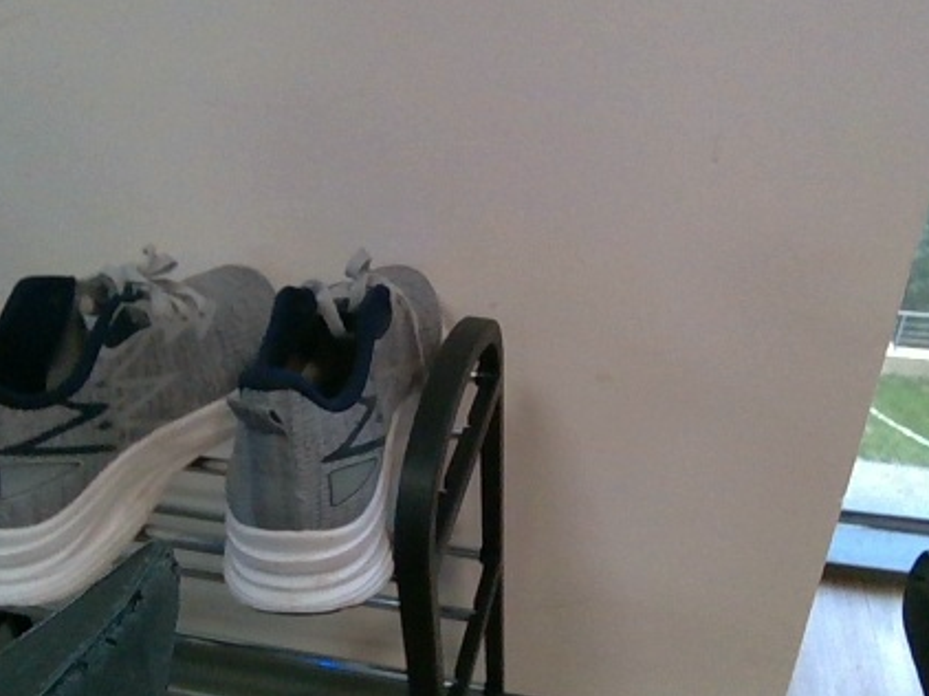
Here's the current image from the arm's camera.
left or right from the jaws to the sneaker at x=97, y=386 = Left
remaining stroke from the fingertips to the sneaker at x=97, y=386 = 26.3 centimetres
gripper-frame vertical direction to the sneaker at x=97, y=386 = Down
